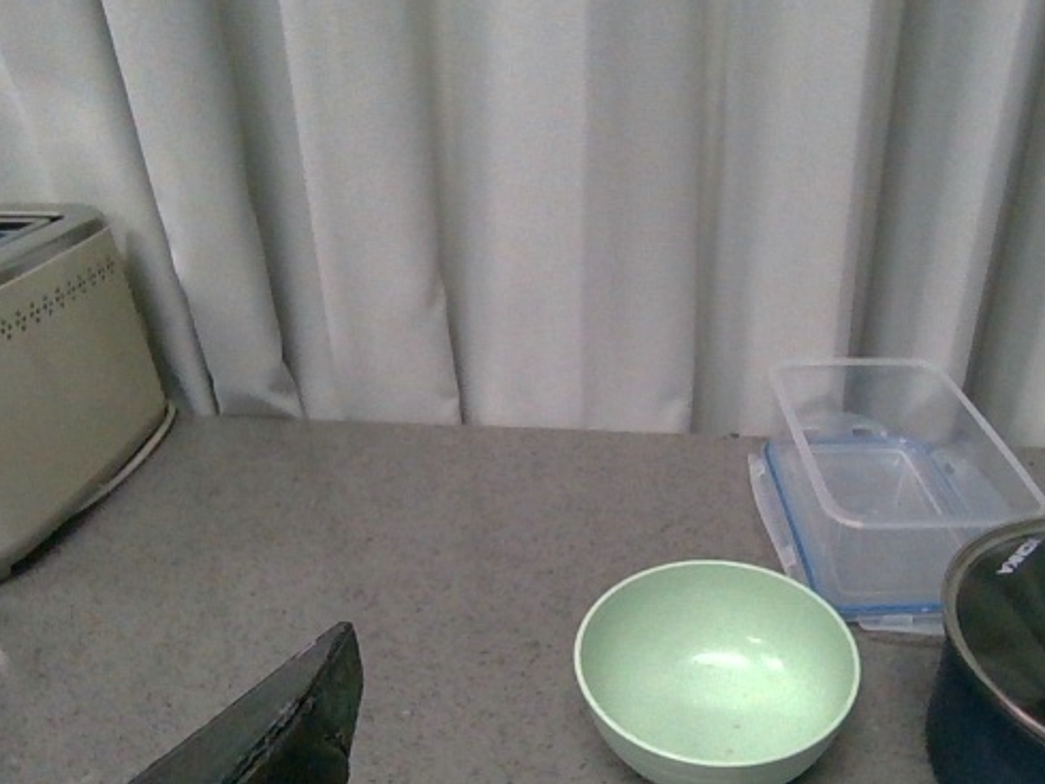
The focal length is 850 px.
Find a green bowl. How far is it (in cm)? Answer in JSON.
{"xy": [716, 667], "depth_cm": 45.9}
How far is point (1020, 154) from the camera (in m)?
0.604
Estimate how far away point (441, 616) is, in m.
0.512
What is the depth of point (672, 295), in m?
0.646
